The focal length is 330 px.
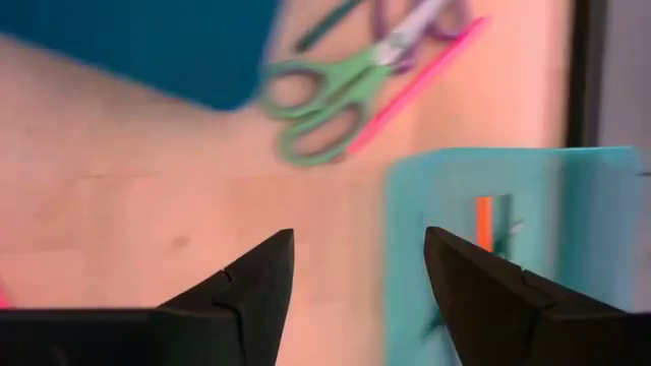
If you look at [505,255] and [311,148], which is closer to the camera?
[311,148]

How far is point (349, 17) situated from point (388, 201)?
0.138 metres

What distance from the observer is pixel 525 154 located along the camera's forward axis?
28.9cm

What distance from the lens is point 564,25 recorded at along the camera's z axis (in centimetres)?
28.8

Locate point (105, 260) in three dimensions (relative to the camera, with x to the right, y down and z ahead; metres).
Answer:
(-0.139, 0.048, 0.205)

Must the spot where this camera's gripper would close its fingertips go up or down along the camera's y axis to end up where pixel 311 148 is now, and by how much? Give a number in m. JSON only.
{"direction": "up", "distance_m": 0.044}

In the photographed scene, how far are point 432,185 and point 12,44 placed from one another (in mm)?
285

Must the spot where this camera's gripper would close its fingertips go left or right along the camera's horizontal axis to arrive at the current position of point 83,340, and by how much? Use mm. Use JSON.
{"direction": "left", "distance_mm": 37}

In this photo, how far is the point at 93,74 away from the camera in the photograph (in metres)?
0.194

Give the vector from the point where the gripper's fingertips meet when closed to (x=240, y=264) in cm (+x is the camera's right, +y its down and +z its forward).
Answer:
(-3.1, 0.0, -3.3)

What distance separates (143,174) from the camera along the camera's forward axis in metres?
0.206

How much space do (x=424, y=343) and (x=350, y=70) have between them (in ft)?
0.743

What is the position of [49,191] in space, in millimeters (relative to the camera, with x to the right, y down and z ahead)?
(-165, 4, 193)

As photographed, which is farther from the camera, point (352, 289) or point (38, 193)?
point (352, 289)

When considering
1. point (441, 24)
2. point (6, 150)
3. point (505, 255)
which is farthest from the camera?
point (505, 255)

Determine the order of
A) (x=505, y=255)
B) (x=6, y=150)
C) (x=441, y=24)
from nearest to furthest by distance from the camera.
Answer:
(x=6, y=150) → (x=441, y=24) → (x=505, y=255)

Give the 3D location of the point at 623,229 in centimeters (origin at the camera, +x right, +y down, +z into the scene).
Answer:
(22.5, 3.4, 24.9)

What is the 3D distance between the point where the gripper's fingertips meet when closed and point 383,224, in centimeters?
15.2

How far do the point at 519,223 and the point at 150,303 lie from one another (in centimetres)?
30.2

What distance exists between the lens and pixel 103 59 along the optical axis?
0.640 ft

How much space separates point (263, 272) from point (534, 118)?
30.2 cm

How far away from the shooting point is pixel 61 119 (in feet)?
0.629

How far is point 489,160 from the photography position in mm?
279

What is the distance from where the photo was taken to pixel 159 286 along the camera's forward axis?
21.5 cm

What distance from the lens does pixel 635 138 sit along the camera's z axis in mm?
326

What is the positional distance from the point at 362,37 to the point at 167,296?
0.225 m
